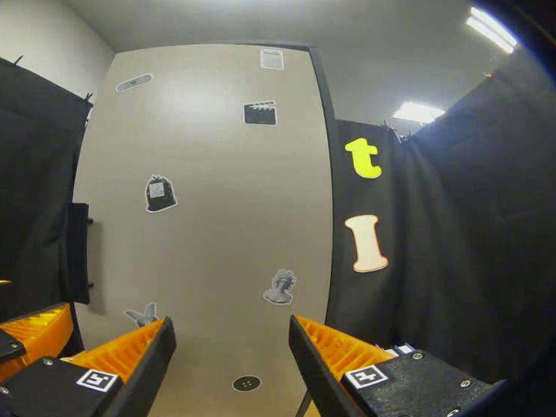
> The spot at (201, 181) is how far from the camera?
0.265 m from the camera.
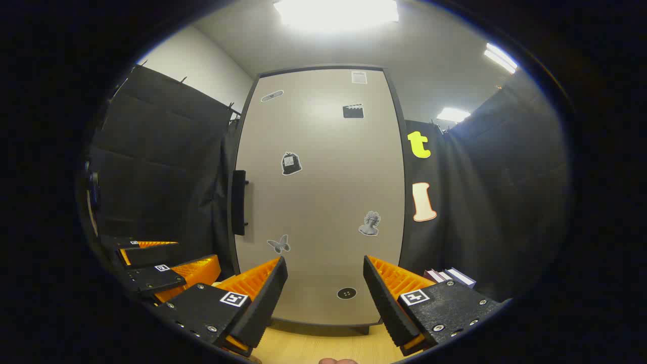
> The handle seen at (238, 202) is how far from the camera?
0.287 m from the camera.
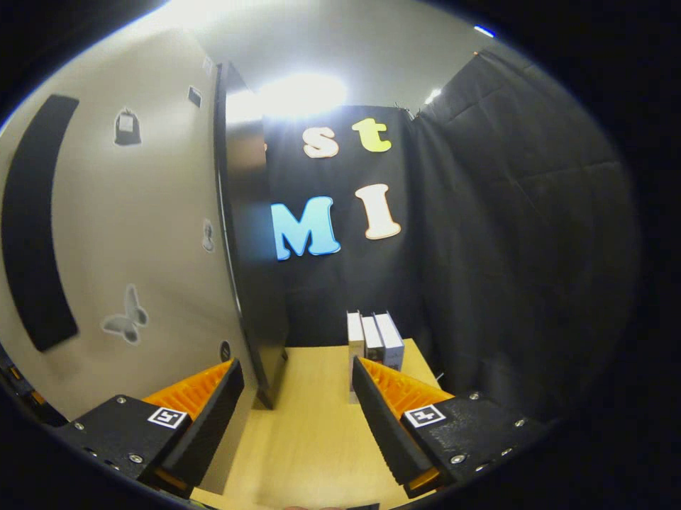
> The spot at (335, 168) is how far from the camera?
1.009 m from the camera.
